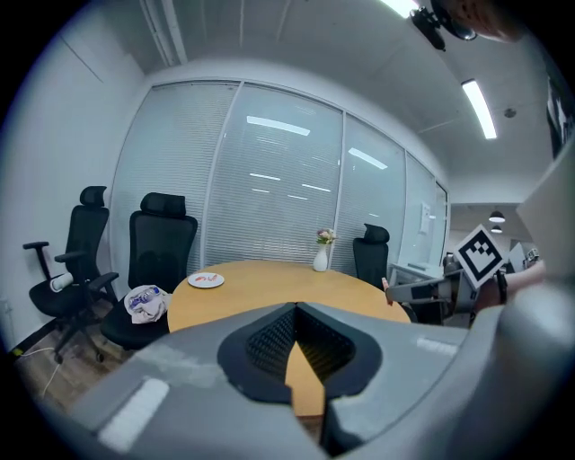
### Between the plate @ x=207, y=280 and point x=240, y=128, how far is it, in cm? No need to be exact. Return JSON.
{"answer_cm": 114}

### what is distance of the plate @ x=207, y=280 to the camera
I need it in cm. No need to be exact. Return JSON.
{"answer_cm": 51}

### From this vantage point, how far off is point x=240, y=283, in cm? No need to be exact. Return JSON.
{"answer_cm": 57}

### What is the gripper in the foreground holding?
Nothing

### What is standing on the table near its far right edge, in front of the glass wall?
A white vase with flowers

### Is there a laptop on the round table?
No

